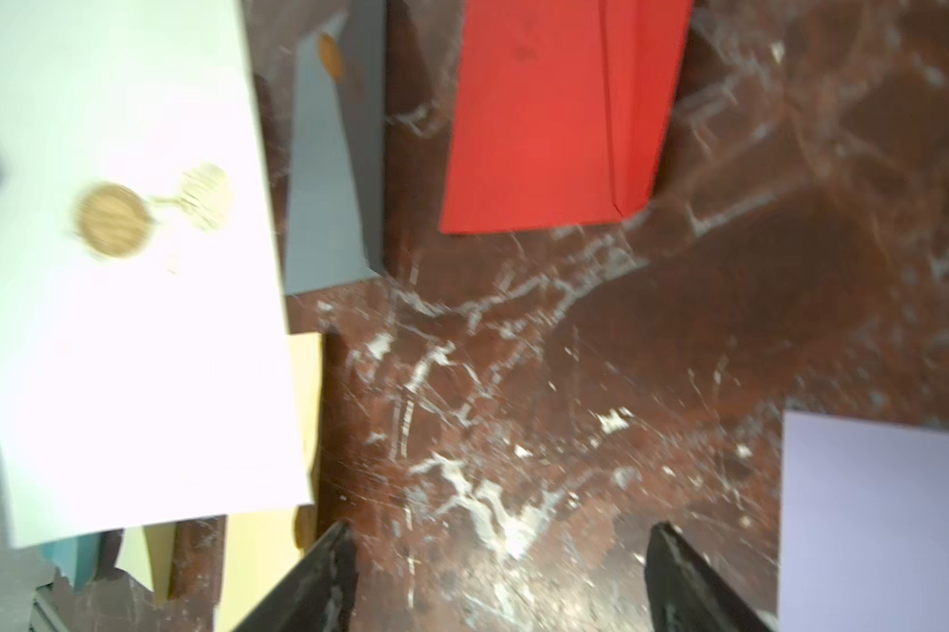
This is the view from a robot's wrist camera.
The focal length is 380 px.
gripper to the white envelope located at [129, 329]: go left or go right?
Left.
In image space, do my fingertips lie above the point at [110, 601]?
Yes.
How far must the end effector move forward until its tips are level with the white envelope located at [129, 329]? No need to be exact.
0.06 m.
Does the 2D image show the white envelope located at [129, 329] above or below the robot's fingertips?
Above.
